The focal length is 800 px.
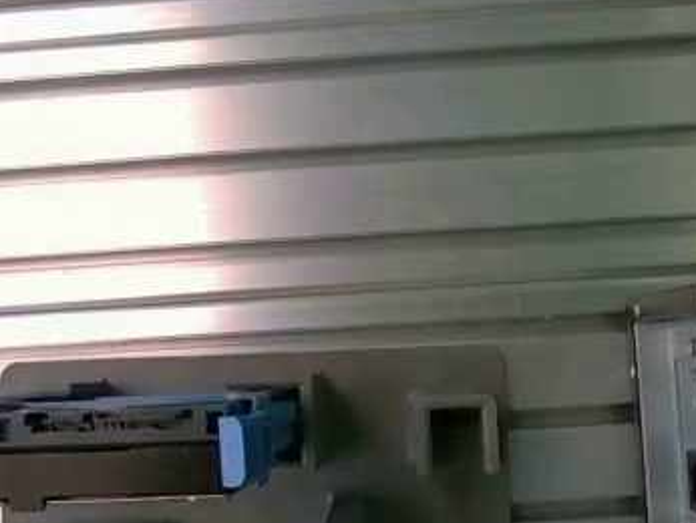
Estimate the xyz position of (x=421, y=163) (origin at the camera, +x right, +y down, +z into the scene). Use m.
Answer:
(0.032, -0.042, 0.353)

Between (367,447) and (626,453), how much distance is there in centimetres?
11.1

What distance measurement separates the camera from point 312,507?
1.078 feet

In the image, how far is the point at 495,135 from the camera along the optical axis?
13.89 inches

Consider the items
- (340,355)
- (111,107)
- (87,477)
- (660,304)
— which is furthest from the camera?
(111,107)

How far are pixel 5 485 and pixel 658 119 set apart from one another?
0.30 metres

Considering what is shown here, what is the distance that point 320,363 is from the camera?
33.9 cm

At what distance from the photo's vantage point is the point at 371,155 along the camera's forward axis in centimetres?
35.4

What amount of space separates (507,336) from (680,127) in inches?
4.66

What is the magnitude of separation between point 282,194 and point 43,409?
178 millimetres

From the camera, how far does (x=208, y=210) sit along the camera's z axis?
0.35 meters

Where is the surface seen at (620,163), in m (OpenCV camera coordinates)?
(0.118, -0.042, 0.349)

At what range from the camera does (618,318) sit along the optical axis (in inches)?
13.44

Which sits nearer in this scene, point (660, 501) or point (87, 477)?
point (87, 477)

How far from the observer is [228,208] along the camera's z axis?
354 millimetres

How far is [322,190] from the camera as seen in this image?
35.3 centimetres

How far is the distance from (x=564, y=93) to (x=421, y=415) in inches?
6.23

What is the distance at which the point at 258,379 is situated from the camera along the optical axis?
0.34m

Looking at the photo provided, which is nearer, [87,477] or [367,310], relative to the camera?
[87,477]

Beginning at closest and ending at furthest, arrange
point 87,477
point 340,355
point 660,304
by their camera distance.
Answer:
point 87,477 < point 660,304 < point 340,355

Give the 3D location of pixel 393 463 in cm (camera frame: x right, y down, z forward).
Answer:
(1.9, 8.6, 33.1)

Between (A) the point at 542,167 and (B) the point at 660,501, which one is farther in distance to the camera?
(A) the point at 542,167

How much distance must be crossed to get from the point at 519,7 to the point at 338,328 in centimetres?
16.2
